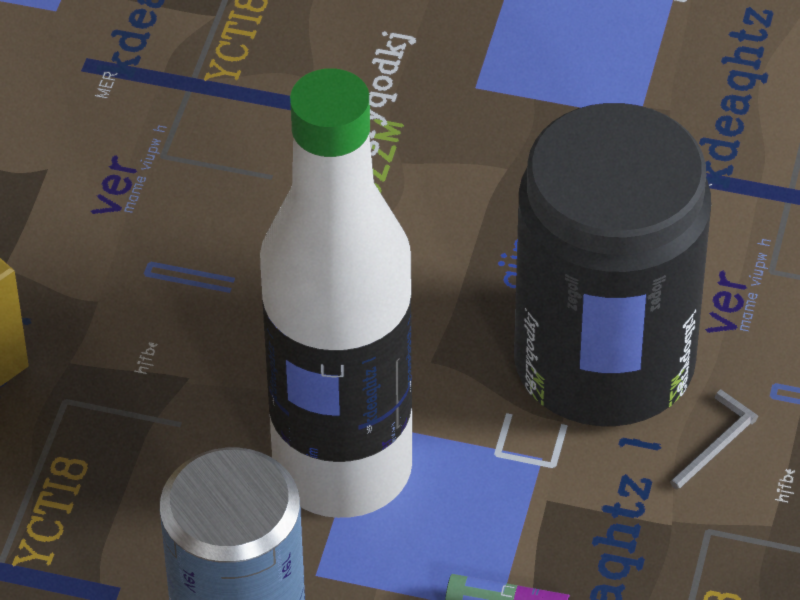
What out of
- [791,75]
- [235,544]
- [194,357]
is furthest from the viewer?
[791,75]

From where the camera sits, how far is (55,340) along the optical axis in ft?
4.973

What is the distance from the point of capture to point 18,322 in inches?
58.23

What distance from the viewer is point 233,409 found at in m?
1.491

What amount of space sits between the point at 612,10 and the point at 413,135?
12.4 cm

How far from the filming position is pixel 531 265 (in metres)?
1.423

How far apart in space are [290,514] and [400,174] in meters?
0.317

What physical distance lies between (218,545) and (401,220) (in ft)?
1.021

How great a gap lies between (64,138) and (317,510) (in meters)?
0.246

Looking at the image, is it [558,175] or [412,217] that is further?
[412,217]

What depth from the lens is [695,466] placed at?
146.4cm

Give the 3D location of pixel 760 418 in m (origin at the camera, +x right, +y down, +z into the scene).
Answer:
(0.156, 0.051, 1.486)

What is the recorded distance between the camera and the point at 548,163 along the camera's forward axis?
4.611 ft

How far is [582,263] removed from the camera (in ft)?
4.583

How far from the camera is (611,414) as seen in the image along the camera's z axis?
1.470 m

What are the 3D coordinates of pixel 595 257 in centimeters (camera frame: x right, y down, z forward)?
(7.9, -1.7, 139.5)

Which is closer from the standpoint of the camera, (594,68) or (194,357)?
(194,357)
